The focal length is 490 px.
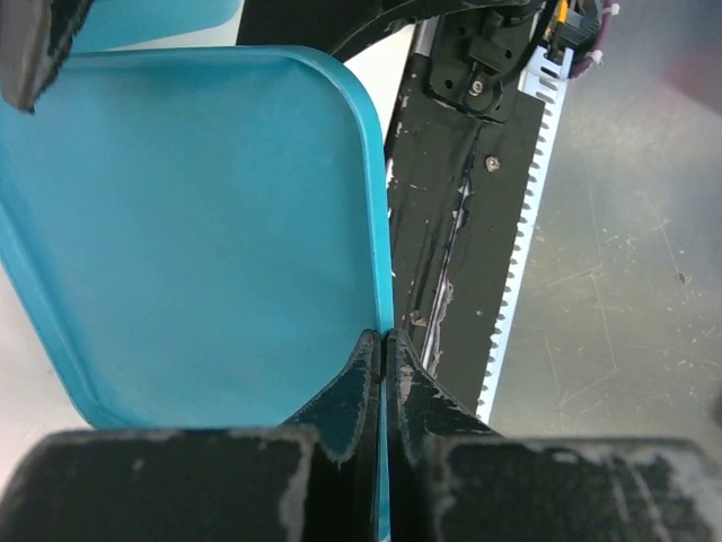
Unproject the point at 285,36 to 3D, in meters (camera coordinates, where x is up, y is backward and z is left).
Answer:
(0.082, -0.173, 0.026)

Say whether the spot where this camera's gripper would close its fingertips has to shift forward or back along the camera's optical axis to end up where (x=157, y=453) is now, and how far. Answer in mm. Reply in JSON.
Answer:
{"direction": "back", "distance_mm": 115}

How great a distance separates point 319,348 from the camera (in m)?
0.161

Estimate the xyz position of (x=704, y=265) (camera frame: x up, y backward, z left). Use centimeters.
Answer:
(0.5, -43.2, -32.1)

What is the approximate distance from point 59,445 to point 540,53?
0.413 meters

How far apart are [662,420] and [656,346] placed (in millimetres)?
69

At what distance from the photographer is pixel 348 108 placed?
0.124 metres

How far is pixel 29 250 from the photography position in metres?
0.203

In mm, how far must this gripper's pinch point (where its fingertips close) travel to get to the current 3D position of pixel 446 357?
212

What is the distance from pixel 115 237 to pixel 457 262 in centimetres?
23.2

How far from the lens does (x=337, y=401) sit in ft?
0.288

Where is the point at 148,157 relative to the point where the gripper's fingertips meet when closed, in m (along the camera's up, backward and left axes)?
(0.055, -0.010, 0.075)

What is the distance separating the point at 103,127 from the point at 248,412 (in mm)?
111

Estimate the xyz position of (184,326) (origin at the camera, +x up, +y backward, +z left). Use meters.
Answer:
(-0.021, -0.183, 0.065)

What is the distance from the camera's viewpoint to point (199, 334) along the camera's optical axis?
182 mm

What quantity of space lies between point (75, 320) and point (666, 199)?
449 mm

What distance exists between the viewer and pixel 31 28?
0.392 ft

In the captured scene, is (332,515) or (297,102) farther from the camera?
(297,102)

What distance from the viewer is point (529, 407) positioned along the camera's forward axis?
1.229ft

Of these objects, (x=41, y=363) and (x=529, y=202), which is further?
(x=529, y=202)

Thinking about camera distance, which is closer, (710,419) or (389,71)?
(389,71)

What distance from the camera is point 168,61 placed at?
5.56 inches

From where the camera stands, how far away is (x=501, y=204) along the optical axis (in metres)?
0.360

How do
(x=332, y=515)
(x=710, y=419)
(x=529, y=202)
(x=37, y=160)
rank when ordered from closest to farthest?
(x=332, y=515) < (x=37, y=160) < (x=529, y=202) < (x=710, y=419)

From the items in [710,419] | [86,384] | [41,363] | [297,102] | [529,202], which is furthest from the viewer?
[710,419]

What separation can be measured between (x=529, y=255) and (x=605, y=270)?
78 millimetres

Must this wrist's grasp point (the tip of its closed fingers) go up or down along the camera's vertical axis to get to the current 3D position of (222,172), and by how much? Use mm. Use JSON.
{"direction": "up", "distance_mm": 49}
